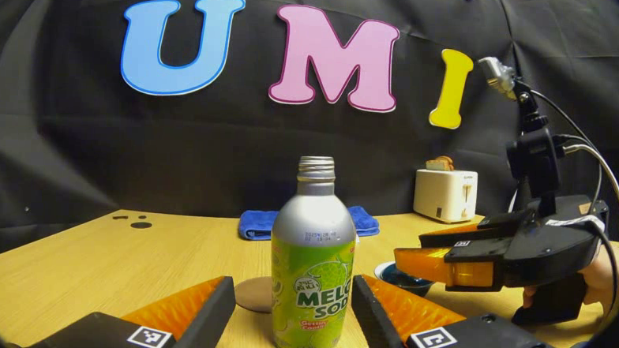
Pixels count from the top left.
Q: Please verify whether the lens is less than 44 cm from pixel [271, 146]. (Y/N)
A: N.
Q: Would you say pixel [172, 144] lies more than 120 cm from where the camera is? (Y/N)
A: N.
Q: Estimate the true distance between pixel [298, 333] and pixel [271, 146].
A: 50.7 cm.
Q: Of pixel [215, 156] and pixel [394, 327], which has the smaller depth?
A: Pixel [394, 327].
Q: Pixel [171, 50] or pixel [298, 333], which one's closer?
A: Pixel [298, 333].
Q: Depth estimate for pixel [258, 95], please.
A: 57.0 cm.
